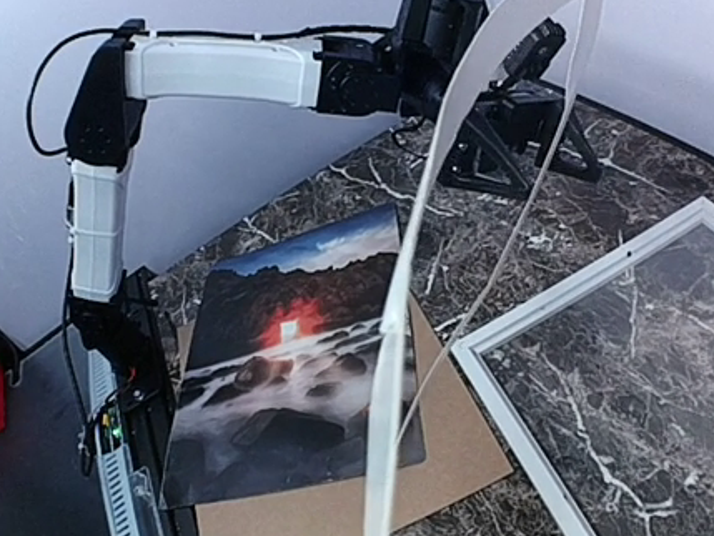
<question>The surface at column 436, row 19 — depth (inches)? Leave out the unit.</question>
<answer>18.3</answer>
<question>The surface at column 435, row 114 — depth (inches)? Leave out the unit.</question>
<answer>19.8</answer>
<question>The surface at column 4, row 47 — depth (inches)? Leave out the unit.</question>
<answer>26.3</answer>
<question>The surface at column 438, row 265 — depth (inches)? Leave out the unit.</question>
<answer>26.0</answer>
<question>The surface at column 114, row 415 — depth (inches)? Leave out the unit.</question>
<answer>26.9</answer>
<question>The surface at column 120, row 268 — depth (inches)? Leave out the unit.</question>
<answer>25.1</answer>
